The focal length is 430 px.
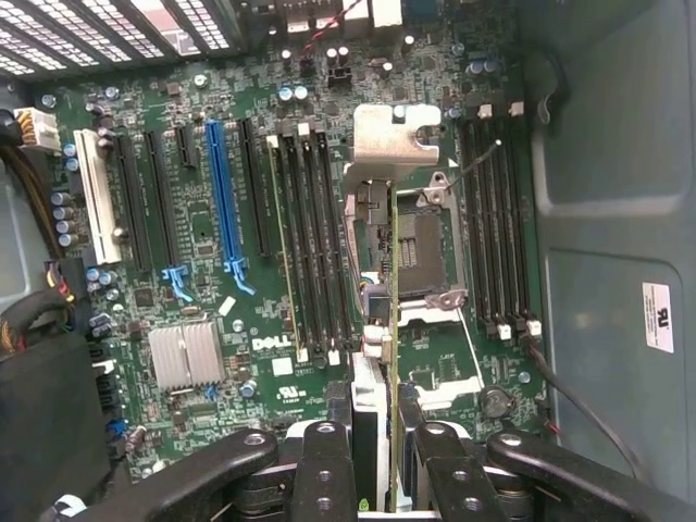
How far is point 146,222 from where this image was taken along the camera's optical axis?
289mm

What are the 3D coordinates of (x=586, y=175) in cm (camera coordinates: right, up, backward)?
(13.5, 5.1, -24.0)

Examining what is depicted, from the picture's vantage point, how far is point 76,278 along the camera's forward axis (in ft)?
0.92

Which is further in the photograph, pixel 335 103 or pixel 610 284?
pixel 335 103

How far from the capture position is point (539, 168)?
28.8cm

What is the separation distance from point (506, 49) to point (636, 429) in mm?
241

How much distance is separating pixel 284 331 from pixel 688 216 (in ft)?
0.76

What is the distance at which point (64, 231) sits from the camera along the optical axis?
0.922 feet

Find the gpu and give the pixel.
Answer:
(387, 326)

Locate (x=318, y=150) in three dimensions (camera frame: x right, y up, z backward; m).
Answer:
(-0.019, 0.076, -0.282)

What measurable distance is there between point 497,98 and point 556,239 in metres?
0.10

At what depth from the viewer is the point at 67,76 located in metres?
0.28

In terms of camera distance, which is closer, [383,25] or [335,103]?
[383,25]

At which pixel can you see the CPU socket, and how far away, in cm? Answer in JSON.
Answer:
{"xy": [419, 234], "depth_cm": 29.1}

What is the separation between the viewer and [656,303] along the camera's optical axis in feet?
0.64

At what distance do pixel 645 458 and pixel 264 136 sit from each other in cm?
28.3

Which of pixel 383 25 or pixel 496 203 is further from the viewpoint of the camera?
pixel 496 203

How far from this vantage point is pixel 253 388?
0.986 ft

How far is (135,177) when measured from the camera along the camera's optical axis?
28.3 cm
